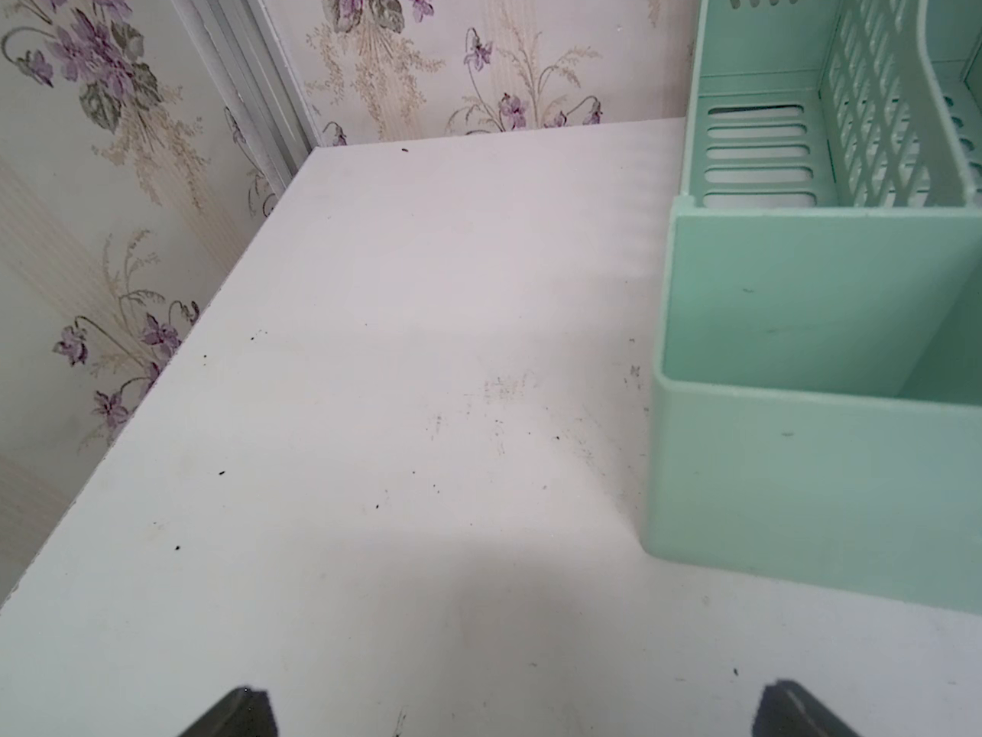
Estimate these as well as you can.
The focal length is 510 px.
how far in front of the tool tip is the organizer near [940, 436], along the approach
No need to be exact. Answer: I'd say 3cm.
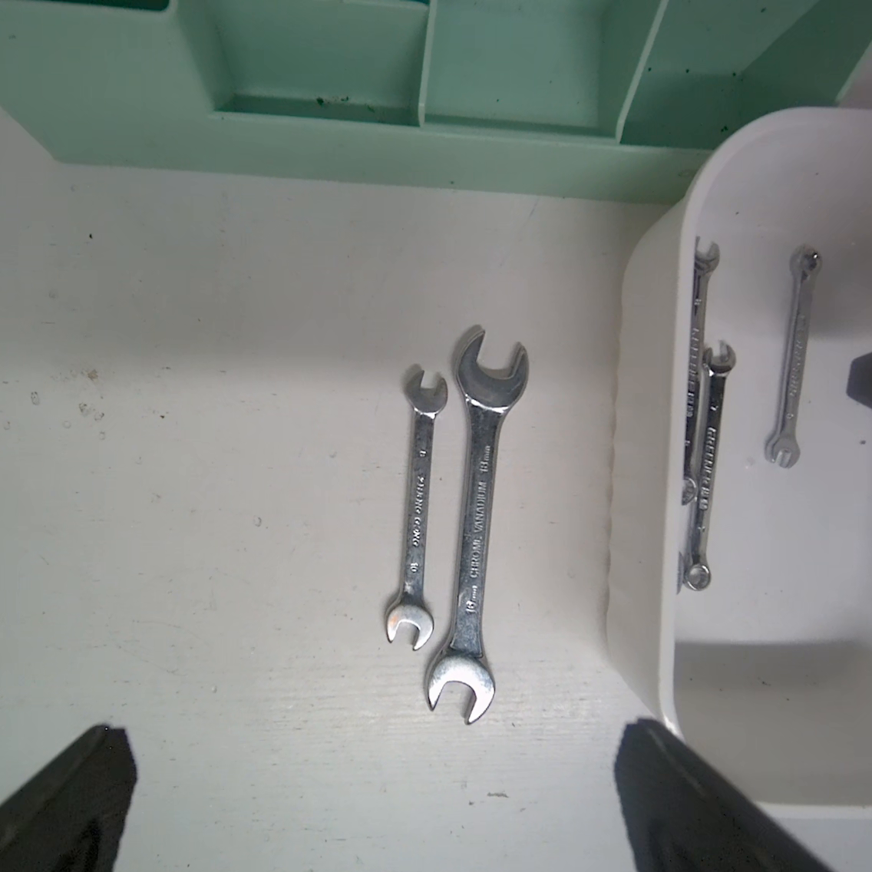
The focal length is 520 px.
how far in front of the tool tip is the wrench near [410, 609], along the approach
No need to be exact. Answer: I'd say 13cm.
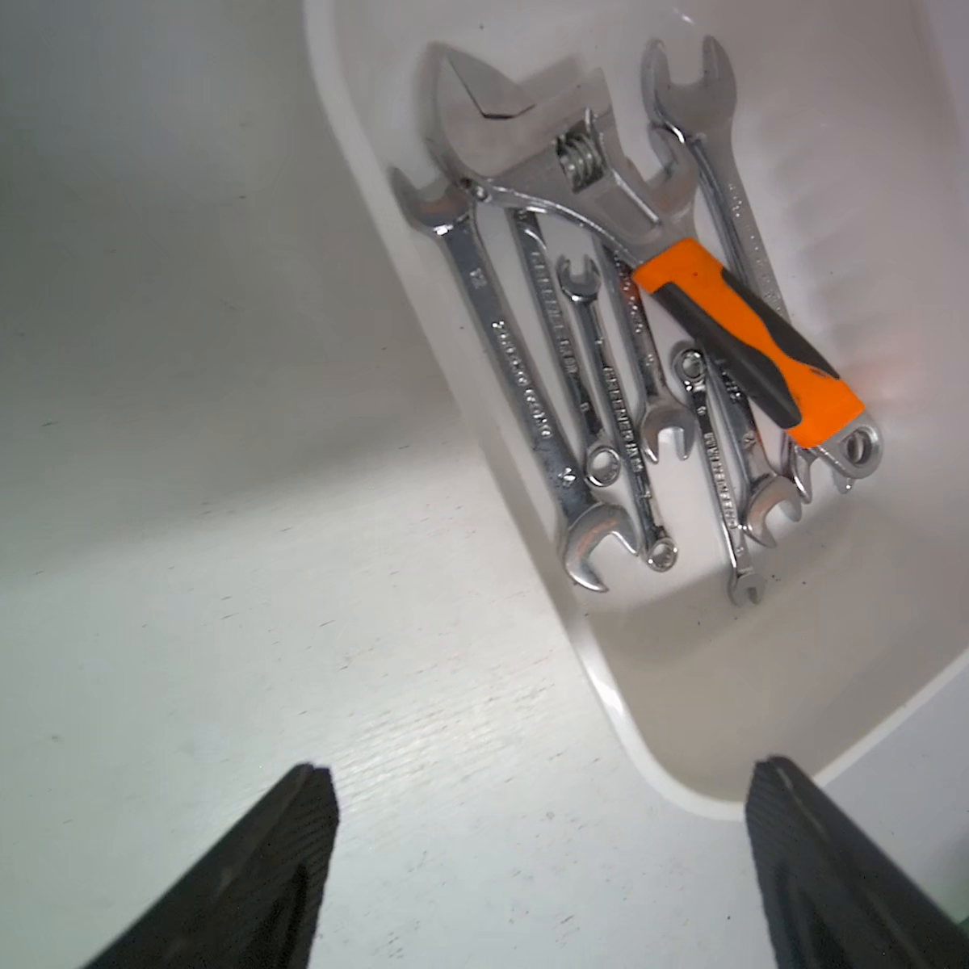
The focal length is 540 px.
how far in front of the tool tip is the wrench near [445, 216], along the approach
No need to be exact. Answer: I'd say 13cm.
